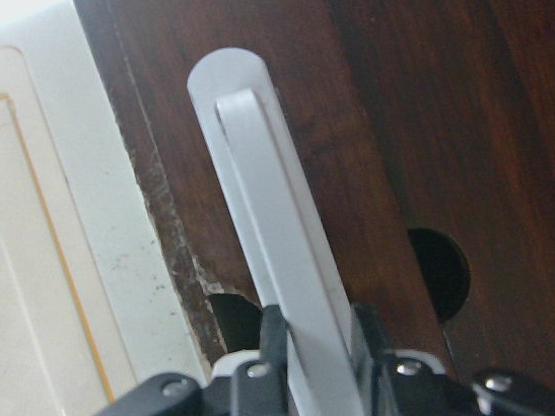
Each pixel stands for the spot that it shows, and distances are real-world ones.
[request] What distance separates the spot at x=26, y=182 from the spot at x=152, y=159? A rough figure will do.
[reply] 5 cm
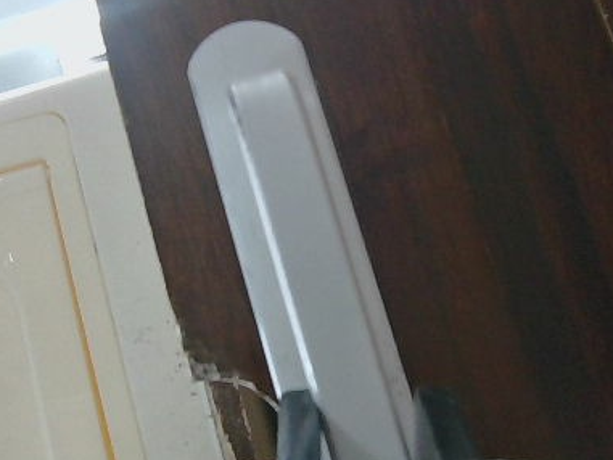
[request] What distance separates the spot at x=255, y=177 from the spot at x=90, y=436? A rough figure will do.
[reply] 17 cm
